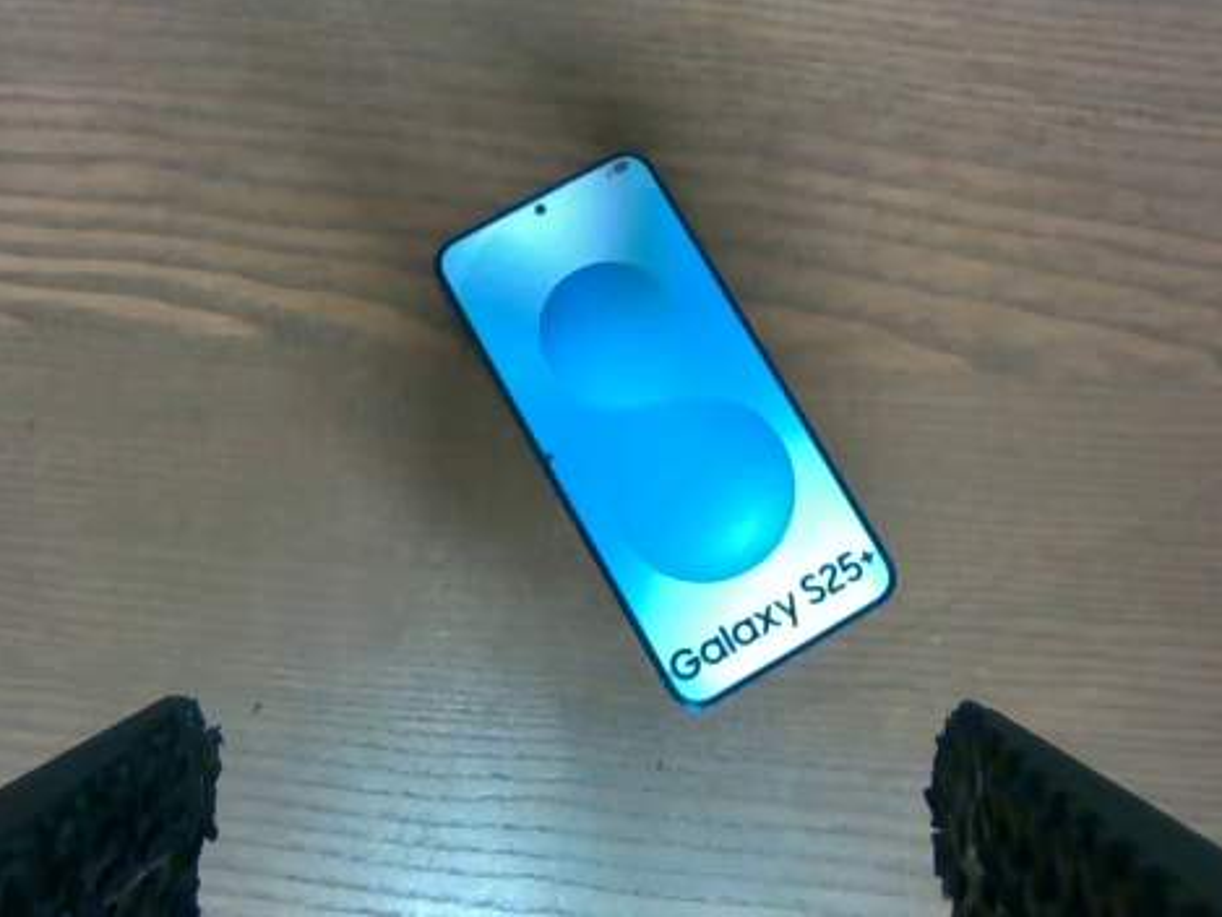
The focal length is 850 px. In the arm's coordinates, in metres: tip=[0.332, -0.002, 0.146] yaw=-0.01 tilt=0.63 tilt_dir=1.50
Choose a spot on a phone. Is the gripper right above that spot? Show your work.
Phone: at (746, 564)
Where the gripper would land: (552, 656)
Offset right in the image ≈ 0.056 m
Offset up in the image ≈ 0.028 m
Image right, in the arm's axes = (cos(yaw), sin(yaw)) = (cos(-0.01), sin(-0.01)) = (1.000, -0.010)
Image up, in the arm's axes = (-sin(yaw), cos(yaw)) = (0.010, 1.000)
Move = offset right · image right + offset up · image up = 0.056 · (1.000, -0.010) + 0.028 · (0.010, 1.000) = (0.056, 0.027) m
Goal = tip + move = (0.332, -0.002) + (0.056, 0.027) = (0.388, 0.025) m
Distance to move = √(0.056² + 0.027²) = 0.062 m
Lined up (within 0.02 m)? 0.062 ≥ 0.02, so no
